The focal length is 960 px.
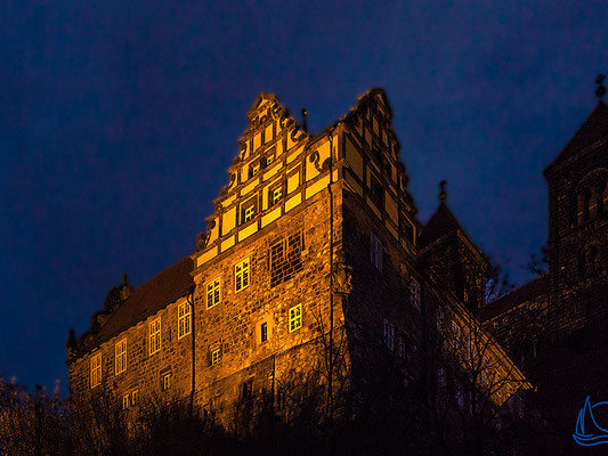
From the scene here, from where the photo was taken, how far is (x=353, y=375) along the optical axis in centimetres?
2954

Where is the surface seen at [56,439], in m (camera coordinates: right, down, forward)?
(-7.63, 6.52, 29.46)

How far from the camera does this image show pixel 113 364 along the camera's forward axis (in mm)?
41413

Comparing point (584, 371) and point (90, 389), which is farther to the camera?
point (584, 371)

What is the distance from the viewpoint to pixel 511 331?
59.3m

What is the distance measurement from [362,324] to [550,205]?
37.9 metres

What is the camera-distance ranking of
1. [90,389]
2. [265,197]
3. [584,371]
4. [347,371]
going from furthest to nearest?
[584,371] → [90,389] → [265,197] → [347,371]

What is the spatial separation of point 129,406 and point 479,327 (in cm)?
1562

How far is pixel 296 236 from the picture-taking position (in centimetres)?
3294

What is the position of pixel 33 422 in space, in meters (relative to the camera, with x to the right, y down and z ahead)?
(-8.25, 5.93, 29.15)

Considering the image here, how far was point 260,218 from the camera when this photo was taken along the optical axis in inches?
1375

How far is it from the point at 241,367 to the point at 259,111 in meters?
10.5

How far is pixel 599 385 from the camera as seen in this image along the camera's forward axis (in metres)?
51.6

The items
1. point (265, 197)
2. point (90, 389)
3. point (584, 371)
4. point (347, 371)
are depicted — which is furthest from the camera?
point (584, 371)

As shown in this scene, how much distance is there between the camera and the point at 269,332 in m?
32.6

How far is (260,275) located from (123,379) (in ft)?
32.5

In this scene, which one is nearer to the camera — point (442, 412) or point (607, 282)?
point (442, 412)

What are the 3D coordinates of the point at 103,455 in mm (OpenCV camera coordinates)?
(-5743, 6510, 27342)

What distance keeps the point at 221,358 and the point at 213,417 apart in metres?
2.17

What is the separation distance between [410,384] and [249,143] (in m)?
13.7

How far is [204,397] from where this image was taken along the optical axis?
113 feet

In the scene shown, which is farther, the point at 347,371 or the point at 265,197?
the point at 265,197

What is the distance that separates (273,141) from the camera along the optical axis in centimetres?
3609
